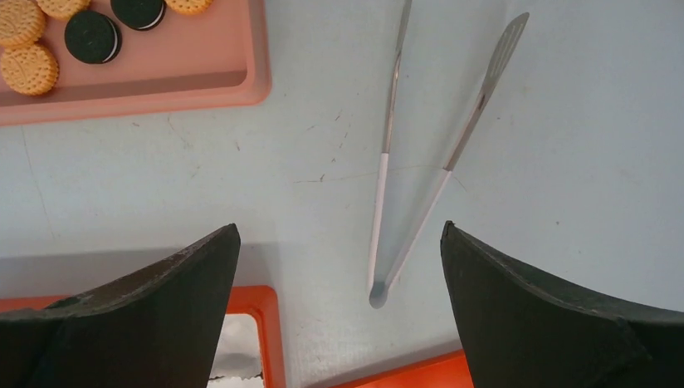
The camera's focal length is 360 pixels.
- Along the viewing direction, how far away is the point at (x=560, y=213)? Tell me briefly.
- The camera sees the point at (x=560, y=213) at a depth of 0.343 metres.
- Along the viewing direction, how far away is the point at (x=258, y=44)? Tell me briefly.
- The camera sees the point at (x=258, y=44) at a depth of 0.322 metres.
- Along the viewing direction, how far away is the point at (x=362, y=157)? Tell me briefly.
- The camera sees the point at (x=362, y=157) at a depth of 0.347 metres.
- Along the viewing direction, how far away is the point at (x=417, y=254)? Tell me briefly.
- The camera sees the point at (x=417, y=254) at a depth of 0.352 metres.
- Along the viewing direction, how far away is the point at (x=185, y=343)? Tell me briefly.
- The camera sees the point at (x=185, y=343) at a depth of 0.099 metres.
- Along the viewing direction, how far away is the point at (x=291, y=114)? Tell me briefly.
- The camera sees the point at (x=291, y=114) at a depth of 0.346 metres.
